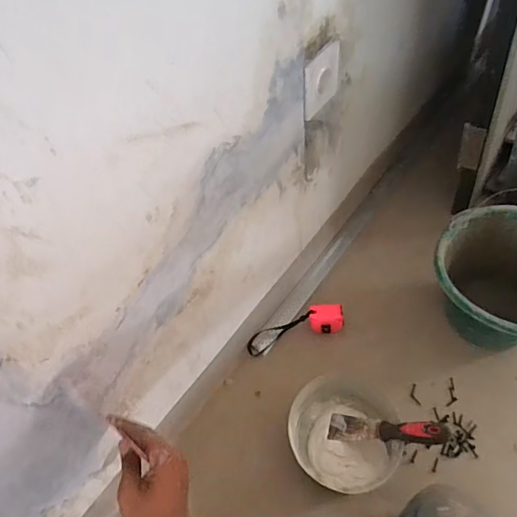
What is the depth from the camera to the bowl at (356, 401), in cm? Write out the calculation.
Edges: (345, 379), (345, 494)
Real span across the view ≈ 20.5 cm
Span in the image = 494 - 379 = 115 px
Focal length ≈ 460 px
Distance from the camera = focal length * real span / span in the image = 460 * 20.5 / 115 = 82.0 cm
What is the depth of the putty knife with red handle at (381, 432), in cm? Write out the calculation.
Edges: (329, 426), (450, 436)
Real span across the view ≈ 20.4 cm
Span in the image = sqrt((450 - 329)^2 + (436 - 426)^2) = 121 px
Distance from the camera = focal length * real span / span in the image = 460 * 20.4 / 121 = 77.6 cm
